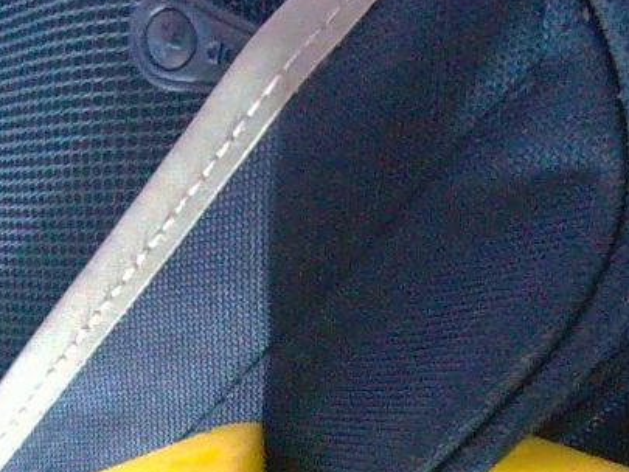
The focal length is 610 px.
Relative to the camera, point (249, 132) sits at a depth of 9 cm.
In camera coordinates, point (322, 146) has a depth of 9 cm.
In this photo, of point (129, 395) and point (474, 409), the more distant one is point (129, 395).
